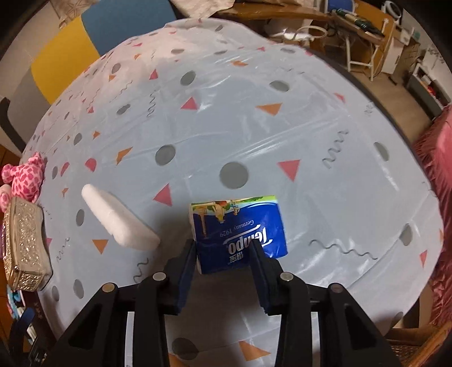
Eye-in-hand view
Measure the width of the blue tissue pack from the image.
Around 72 mm, I'd say.
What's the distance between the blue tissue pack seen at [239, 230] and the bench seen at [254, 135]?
Somewhere around 128 mm.
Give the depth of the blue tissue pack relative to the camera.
That's 128 mm.
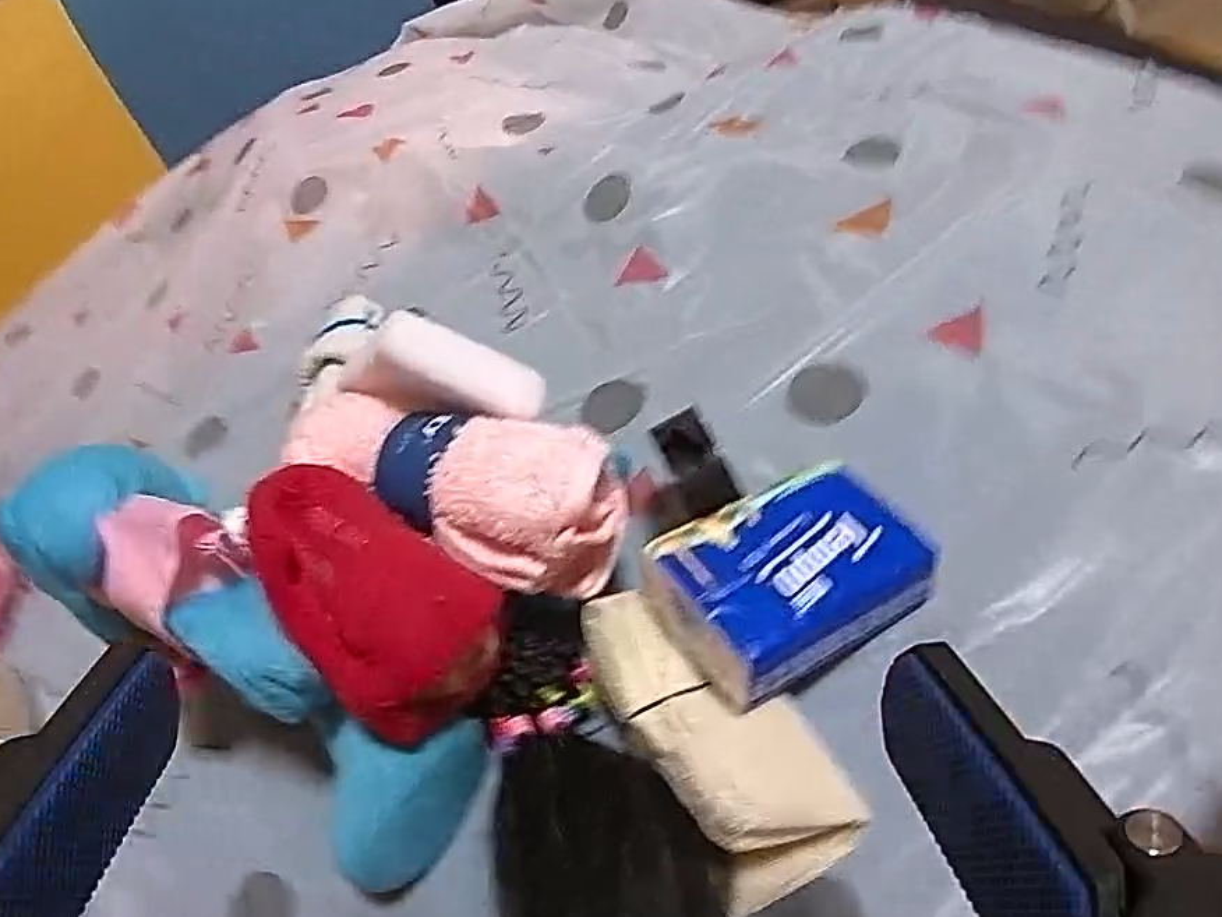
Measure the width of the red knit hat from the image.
Around 50 mm, I'd say.
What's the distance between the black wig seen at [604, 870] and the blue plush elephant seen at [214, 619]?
Somewhere around 131 mm.
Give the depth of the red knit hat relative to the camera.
That's 230 mm.
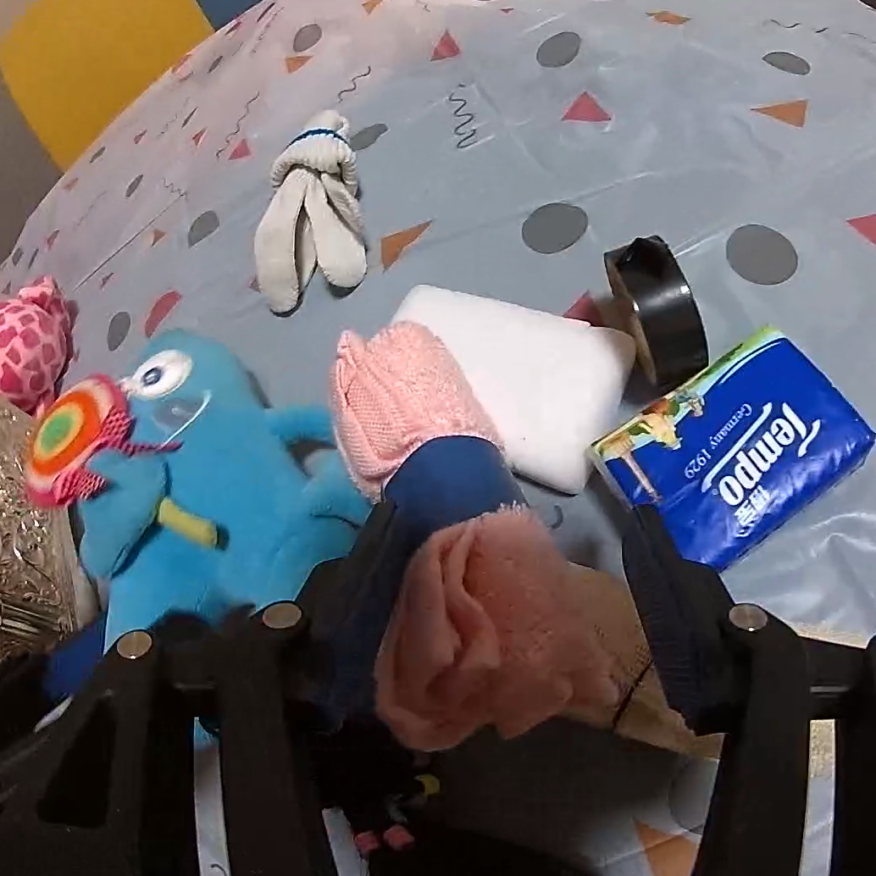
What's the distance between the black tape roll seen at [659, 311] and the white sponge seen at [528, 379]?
Somewhere around 48 mm.
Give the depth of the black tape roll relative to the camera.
That's 144 mm.
